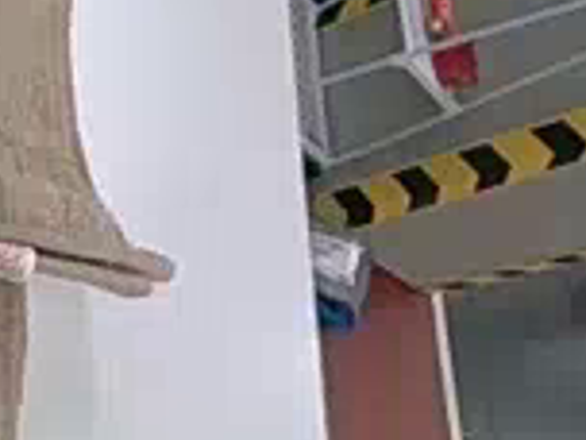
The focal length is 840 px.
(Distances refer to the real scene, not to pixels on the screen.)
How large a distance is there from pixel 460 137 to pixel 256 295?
1.843 m

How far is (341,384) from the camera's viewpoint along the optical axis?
2.333m

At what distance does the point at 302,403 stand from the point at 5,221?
20.5cm

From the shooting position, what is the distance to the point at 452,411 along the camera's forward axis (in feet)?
9.917

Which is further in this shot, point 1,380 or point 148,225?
point 148,225

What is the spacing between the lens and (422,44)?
1990mm

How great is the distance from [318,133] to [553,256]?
0.919 m

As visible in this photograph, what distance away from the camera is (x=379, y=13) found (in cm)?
244.0

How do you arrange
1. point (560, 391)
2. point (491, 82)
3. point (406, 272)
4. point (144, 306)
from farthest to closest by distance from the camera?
point (560, 391), point (406, 272), point (491, 82), point (144, 306)

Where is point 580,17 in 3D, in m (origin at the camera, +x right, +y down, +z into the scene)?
(0.715, -0.505, 2.125)

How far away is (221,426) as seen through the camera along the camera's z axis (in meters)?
0.360

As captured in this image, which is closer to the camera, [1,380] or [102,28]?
[1,380]

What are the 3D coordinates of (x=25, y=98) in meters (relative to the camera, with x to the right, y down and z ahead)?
(-0.098, -0.044, 0.302)

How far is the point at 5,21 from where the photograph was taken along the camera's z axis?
302mm

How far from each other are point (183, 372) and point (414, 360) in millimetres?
2557

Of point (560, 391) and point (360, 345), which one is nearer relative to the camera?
point (360, 345)

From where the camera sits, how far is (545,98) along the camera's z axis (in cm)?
210.5

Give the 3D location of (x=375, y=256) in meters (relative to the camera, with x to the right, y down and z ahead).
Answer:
(0.254, 0.115, 2.618)

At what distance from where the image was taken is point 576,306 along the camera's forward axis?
5.390 m

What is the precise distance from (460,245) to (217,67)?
7.201ft

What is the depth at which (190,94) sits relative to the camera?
0.421 meters

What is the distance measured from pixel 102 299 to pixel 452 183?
1958mm

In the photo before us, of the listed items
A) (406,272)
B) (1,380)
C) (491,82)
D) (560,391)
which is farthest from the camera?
(560,391)
